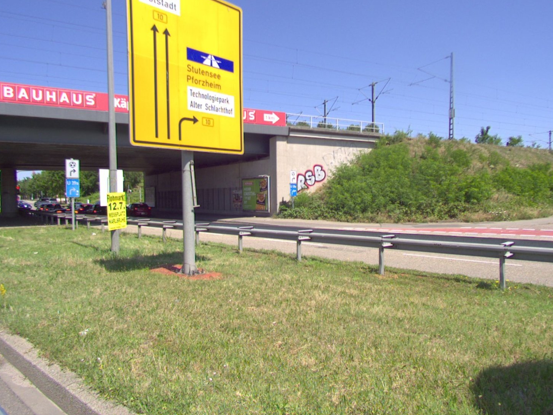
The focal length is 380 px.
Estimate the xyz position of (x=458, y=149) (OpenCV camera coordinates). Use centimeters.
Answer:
(1683, -516, 3500)

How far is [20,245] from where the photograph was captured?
43.2 ft

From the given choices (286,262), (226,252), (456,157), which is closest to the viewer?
(286,262)

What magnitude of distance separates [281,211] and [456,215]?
11774 millimetres

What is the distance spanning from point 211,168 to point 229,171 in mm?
3556

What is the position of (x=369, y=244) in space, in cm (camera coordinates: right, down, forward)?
(184, 71, 749)

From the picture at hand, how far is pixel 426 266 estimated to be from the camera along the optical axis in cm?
908

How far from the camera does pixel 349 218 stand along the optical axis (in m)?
24.4

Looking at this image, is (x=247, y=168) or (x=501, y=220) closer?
(x=501, y=220)

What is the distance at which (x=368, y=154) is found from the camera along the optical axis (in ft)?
96.9

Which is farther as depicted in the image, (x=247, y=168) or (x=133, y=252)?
(x=247, y=168)

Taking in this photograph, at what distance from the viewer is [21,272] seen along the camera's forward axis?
732 cm

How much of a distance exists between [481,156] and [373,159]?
11821 mm

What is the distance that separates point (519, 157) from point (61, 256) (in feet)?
143

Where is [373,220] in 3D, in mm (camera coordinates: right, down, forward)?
(6068, 808, 23651)

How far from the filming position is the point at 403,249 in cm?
710

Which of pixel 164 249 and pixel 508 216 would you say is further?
pixel 508 216

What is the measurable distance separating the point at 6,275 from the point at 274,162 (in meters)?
22.6

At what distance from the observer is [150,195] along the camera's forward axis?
4986 centimetres

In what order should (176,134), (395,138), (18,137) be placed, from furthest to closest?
(395,138) > (18,137) > (176,134)

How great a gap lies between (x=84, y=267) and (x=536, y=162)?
4484 cm

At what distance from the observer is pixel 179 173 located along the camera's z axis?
140 ft

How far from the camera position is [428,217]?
23271 mm
